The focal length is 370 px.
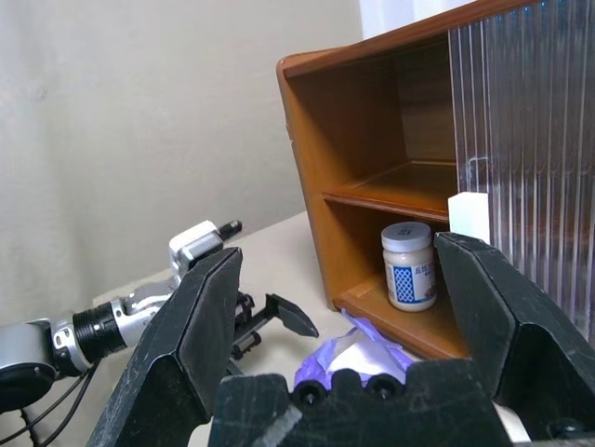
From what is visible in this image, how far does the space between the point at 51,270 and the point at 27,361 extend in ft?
1.871

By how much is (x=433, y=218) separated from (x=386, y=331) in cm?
16.3

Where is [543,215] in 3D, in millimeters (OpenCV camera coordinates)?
(167, -6, 239)

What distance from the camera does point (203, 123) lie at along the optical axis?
894 mm

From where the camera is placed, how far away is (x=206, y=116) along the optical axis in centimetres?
89.7

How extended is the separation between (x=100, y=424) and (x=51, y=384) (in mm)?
344

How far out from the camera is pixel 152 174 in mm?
860

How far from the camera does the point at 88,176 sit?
0.792m

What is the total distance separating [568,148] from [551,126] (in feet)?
0.055

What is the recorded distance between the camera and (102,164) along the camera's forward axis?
0.801 meters

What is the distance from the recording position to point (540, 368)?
2.56 inches

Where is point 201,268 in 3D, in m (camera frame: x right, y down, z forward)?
(-0.024, 0.011, 0.092)

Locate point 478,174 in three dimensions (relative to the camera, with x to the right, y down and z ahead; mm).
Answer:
(138, -38, 267)

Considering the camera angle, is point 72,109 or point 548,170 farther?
point 72,109

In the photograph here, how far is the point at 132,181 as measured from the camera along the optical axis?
2.756 feet

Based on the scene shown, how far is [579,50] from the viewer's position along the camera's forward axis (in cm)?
19.8

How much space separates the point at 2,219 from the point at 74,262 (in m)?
0.162

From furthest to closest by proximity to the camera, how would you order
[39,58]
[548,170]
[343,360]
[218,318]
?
[39,58], [343,360], [548,170], [218,318]

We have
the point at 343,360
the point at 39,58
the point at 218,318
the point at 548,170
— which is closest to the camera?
the point at 218,318

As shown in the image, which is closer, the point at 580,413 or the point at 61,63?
the point at 580,413

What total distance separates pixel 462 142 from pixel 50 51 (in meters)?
0.818

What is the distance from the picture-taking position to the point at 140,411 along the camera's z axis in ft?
0.200

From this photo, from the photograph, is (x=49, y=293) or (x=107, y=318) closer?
(x=107, y=318)
